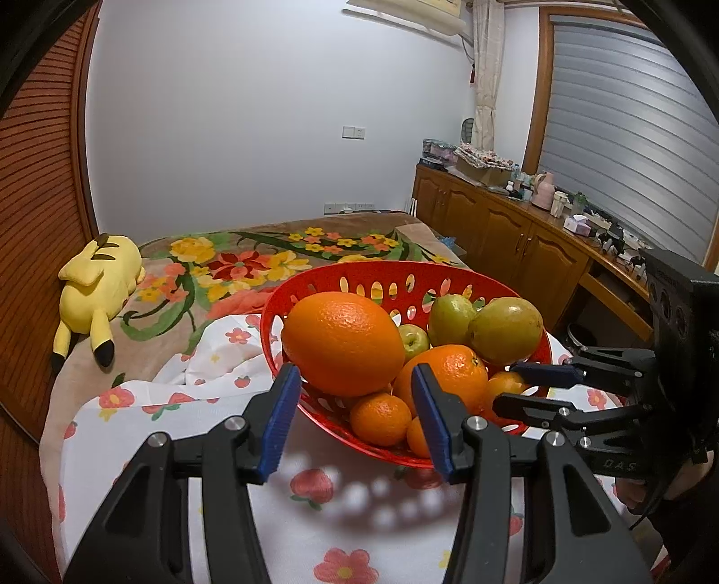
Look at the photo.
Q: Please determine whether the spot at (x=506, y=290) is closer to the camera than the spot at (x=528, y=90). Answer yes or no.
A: Yes.
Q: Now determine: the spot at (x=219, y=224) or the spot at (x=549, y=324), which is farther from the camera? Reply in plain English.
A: As for the spot at (x=219, y=224) and the spot at (x=549, y=324), the farther away is the spot at (x=219, y=224).
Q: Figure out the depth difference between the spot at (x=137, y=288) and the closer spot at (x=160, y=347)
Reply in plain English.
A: How much farther the spot at (x=137, y=288) is than the spot at (x=160, y=347) from the camera: 11.8 cm.
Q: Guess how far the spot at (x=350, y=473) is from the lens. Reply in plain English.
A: From the lens, the spot at (x=350, y=473) is about 19.5 cm away.
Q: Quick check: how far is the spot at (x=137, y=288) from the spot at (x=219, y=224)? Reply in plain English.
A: A string stretched from the spot at (x=137, y=288) to the spot at (x=219, y=224) would measure 120.5 cm.
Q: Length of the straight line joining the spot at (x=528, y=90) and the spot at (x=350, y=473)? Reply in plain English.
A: As the crow flies, the spot at (x=528, y=90) to the spot at (x=350, y=473) is 227.8 cm.
